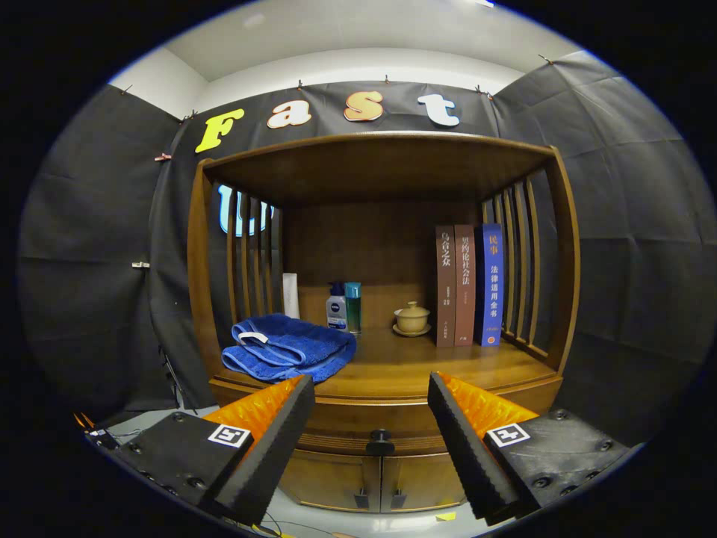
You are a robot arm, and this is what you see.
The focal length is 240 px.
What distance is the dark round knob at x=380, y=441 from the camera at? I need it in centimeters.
23.0cm
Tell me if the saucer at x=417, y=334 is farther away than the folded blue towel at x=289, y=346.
Yep
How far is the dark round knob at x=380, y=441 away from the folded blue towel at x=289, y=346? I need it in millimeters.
201mm
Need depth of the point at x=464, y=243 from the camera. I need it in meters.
0.438m
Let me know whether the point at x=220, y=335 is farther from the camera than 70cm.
Yep
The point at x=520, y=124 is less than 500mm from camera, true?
Nope
